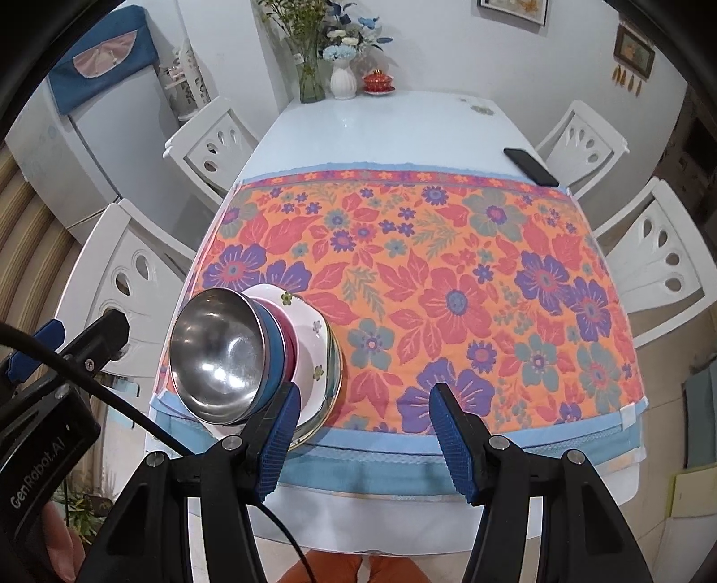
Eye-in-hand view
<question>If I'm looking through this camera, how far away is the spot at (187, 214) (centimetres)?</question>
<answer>Estimated at 106.1 cm.</answer>
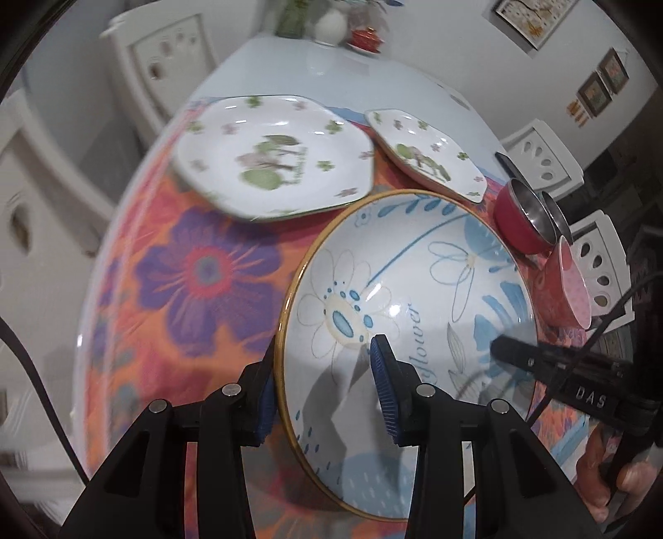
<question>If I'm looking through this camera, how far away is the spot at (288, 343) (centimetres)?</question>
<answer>Estimated at 9.9 cm.</answer>
